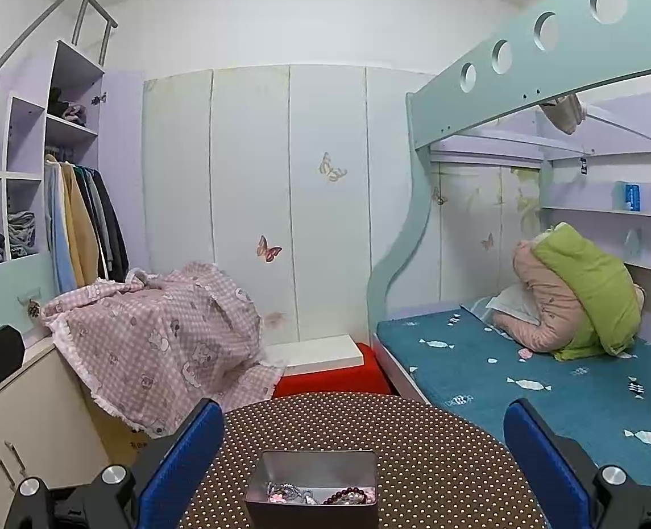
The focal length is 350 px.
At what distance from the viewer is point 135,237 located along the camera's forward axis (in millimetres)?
1563

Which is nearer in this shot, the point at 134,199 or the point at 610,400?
the point at 610,400

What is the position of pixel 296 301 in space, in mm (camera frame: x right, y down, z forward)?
(-150, 186, 1794)

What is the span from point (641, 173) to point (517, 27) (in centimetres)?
105.1

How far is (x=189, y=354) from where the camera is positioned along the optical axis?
1084 millimetres

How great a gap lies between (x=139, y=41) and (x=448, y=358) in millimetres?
2274

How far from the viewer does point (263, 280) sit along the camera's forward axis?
69.27 inches

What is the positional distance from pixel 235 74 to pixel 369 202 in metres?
0.985

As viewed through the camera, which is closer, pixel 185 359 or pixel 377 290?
pixel 185 359

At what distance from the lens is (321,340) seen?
179.1 cm

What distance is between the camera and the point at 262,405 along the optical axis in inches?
24.68

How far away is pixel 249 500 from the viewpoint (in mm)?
301

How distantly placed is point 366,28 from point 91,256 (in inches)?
69.50

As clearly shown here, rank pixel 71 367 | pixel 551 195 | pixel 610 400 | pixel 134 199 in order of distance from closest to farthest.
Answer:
pixel 610 400 < pixel 71 367 < pixel 134 199 < pixel 551 195

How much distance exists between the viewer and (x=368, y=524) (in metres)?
0.287

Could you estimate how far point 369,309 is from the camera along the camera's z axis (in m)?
1.835

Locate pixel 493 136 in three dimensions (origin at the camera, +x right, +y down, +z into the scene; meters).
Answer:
(0.724, -0.593, 1.365)

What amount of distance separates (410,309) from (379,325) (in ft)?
0.695

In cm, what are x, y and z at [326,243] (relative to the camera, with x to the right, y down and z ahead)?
(0.2, -10.8, 177.4)

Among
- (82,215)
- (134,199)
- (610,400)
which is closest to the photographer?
(610,400)

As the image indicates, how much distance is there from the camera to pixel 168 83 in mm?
1539

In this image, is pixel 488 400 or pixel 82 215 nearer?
pixel 488 400

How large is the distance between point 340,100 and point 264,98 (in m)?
0.389
